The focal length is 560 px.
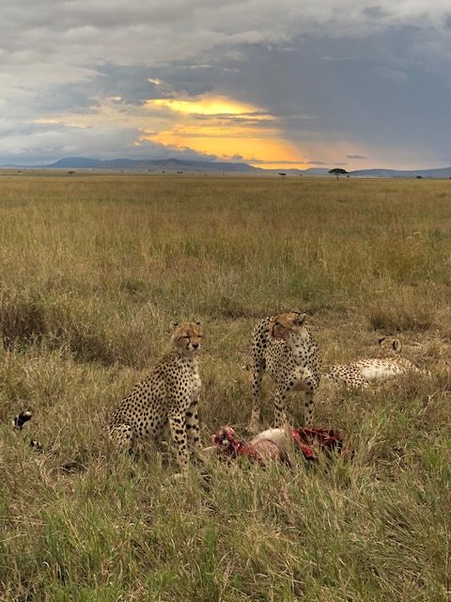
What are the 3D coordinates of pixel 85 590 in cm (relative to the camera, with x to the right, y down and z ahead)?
(-47, 96, 187)

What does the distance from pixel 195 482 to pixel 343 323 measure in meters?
4.20

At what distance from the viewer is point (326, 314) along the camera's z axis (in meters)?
6.74

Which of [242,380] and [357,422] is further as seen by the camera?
[242,380]

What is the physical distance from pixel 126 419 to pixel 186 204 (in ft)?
62.2

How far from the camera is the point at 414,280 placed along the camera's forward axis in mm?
8008

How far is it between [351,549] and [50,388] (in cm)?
246

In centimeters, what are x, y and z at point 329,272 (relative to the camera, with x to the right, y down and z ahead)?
(149, -41, 804)

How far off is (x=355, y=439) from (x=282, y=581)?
1.26 m

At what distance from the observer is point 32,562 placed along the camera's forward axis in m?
2.11

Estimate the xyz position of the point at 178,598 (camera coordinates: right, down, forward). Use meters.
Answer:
(-0.16, 1.03, 1.95)

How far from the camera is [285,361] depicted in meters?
3.63

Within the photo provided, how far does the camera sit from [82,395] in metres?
3.72

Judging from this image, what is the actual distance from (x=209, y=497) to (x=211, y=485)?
2.2 inches

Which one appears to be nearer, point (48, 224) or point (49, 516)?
point (49, 516)

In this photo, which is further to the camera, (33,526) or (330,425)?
(330,425)

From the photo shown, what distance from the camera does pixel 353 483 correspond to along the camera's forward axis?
250 cm

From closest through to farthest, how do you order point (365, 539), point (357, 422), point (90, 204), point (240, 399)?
point (365, 539) → point (357, 422) → point (240, 399) → point (90, 204)

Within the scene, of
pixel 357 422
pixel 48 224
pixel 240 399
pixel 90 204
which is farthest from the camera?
pixel 90 204

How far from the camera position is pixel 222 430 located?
3.35 m

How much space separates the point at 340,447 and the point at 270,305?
12.6ft

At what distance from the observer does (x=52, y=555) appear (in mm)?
2098

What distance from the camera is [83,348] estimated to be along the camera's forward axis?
5.06m
